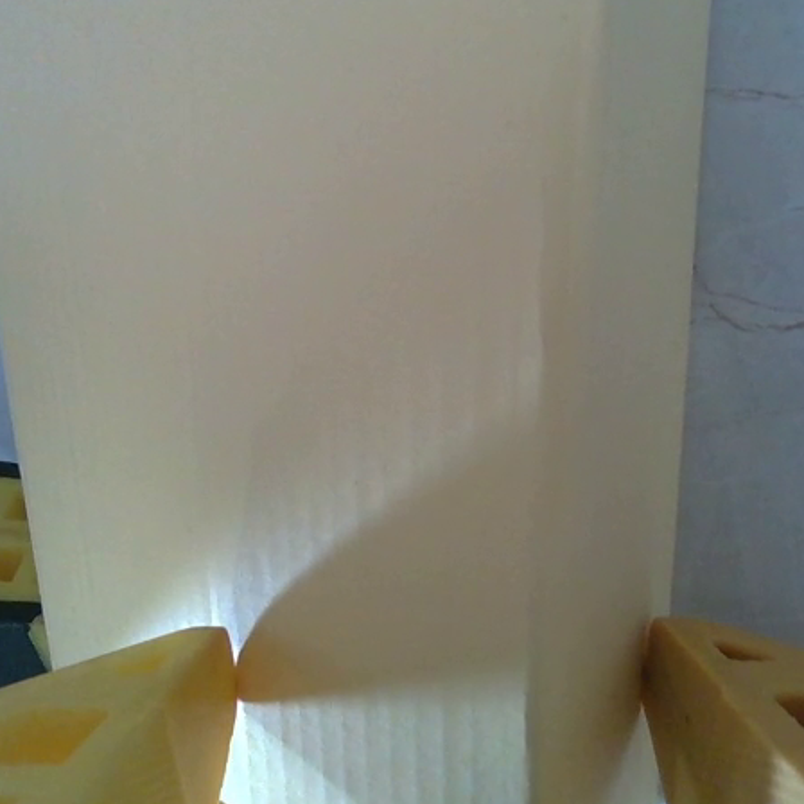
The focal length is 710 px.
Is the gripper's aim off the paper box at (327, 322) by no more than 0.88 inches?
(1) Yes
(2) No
2
